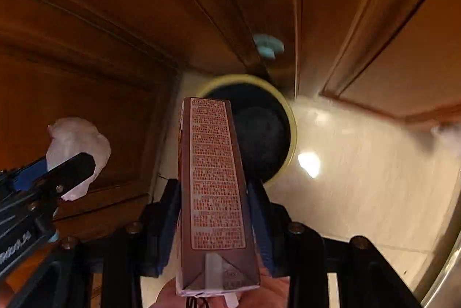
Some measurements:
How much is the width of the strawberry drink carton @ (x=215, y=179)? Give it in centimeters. Maybe 3.6 cm.
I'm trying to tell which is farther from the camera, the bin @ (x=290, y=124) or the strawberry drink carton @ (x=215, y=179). the bin
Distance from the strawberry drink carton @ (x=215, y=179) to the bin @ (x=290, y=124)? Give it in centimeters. Roughly 30.0 cm in a straight line.
